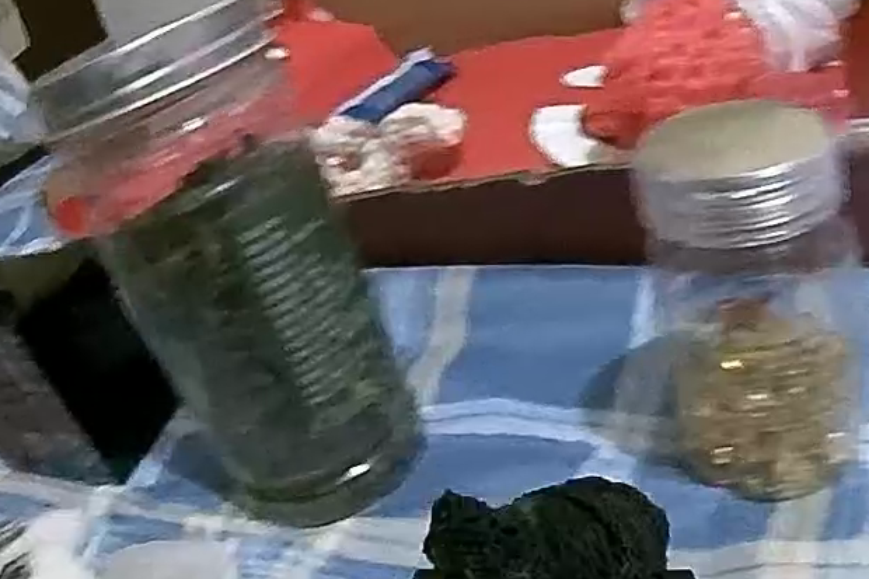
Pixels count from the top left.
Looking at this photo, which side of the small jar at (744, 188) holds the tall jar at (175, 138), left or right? left
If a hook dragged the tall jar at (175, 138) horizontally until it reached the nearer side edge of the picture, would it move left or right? left
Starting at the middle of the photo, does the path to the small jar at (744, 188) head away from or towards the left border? away from
